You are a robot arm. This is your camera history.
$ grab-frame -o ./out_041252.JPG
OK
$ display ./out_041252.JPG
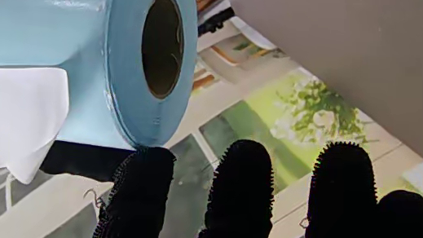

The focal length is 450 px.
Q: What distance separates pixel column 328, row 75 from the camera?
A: Approximately 70.6 cm.
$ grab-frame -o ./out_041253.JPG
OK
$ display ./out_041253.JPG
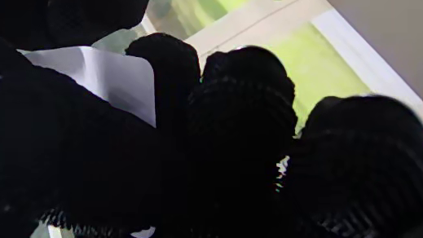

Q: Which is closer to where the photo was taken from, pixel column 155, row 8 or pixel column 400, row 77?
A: Pixel column 400, row 77, by the look of it.
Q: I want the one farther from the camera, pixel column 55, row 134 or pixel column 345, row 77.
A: I'd go with pixel column 345, row 77.
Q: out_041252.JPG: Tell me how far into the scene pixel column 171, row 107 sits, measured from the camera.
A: Its depth is about 19.2 cm.
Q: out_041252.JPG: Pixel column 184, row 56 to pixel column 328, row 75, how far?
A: My estimate is 54.4 cm.
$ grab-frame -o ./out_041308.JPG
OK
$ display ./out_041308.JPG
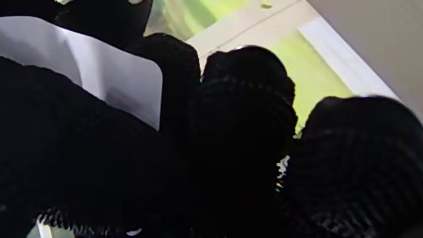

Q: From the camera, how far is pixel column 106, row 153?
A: It's 7.7 cm away.
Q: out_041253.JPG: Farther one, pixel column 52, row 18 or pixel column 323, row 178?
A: Pixel column 52, row 18 is further.
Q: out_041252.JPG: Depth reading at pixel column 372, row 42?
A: Estimated at 47.6 cm.
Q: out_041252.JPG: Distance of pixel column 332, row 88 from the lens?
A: I'd estimate 72.1 cm.
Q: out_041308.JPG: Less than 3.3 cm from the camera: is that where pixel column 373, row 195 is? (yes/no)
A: No.
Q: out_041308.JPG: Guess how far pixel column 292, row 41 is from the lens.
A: 56.3 cm, roughly.
